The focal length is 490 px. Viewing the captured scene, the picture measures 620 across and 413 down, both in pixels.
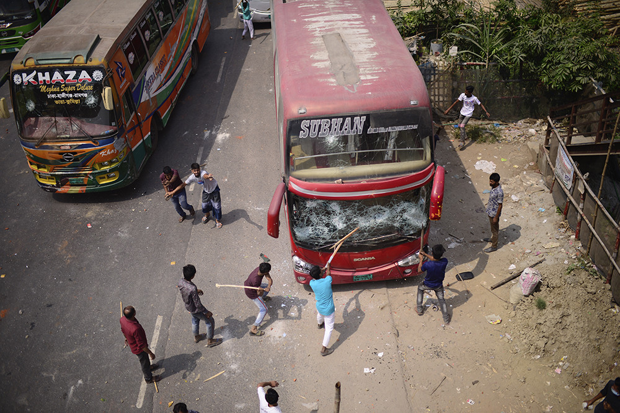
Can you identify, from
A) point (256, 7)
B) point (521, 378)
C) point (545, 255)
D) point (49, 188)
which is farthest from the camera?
point (256, 7)

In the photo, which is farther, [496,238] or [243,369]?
[496,238]

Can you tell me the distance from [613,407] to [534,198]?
499 cm

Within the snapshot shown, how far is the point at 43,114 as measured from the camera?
32.1 feet

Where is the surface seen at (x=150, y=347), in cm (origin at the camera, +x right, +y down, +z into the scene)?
(-251, 222, 769)

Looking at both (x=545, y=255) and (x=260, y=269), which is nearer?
(x=260, y=269)

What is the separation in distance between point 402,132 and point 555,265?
3.72m

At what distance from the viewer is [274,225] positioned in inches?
283

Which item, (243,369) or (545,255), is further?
(545,255)

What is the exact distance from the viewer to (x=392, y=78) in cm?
733

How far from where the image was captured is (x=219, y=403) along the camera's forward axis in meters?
6.87

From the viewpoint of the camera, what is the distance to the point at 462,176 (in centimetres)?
1071

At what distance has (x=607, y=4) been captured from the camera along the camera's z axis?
13633mm

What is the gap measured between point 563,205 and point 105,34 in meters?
9.71

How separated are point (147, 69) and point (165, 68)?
110 cm

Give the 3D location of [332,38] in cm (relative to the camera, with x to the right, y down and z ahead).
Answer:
(39, -288, 837)

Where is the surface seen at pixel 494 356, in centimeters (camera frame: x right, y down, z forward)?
(273, 223, 722)

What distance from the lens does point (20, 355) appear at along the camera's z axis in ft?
25.5

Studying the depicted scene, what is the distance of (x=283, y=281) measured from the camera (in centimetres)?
864

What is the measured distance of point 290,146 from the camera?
283 inches

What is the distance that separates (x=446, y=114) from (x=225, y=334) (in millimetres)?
7924

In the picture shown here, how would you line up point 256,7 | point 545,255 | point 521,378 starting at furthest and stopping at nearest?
1. point 256,7
2. point 545,255
3. point 521,378

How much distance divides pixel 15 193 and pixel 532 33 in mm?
12662
